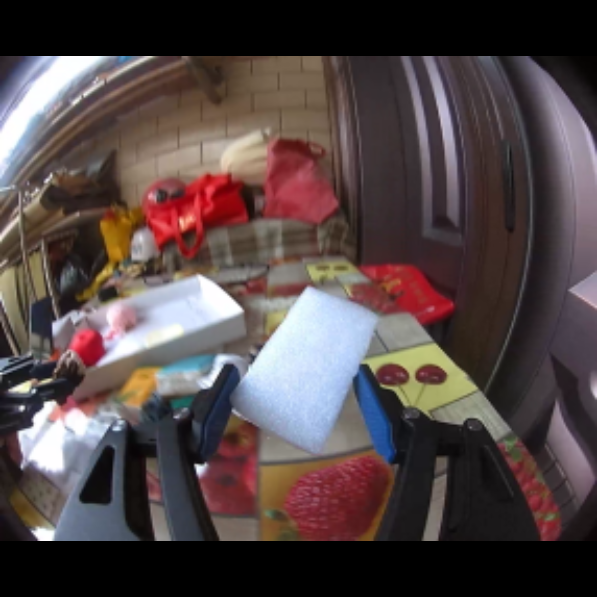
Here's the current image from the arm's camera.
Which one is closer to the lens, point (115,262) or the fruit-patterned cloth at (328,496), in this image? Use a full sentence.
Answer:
Depth-wise, of point (115,262) and the fruit-patterned cloth at (328,496), the nearer is the fruit-patterned cloth at (328,496).
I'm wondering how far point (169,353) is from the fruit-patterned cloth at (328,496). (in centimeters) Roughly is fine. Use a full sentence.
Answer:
The distance from the fruit-patterned cloth at (328,496) to point (169,353) is 25 cm.
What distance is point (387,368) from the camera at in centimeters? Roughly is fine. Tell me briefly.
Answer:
Looking through the camera, point (387,368) is about 25 cm away.
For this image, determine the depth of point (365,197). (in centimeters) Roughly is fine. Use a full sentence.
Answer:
From the viewpoint of this photo, point (365,197) is 71 cm away.
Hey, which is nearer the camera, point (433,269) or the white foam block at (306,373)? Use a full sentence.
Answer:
In the comparison between point (433,269) and the white foam block at (306,373), the closer to the camera is the white foam block at (306,373).
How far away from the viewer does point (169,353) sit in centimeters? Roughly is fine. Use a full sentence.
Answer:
In this image, the depth of point (169,353) is roughly 27 cm.
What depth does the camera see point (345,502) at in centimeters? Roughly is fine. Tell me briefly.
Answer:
The range from the camera to point (345,502) is 12 cm.
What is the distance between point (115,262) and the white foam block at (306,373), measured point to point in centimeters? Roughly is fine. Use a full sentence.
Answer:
From point (115,262) to the white foam block at (306,373) it is 120 cm.
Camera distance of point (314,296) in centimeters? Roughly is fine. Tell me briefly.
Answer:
Point (314,296) lies at roughly 14 cm from the camera.
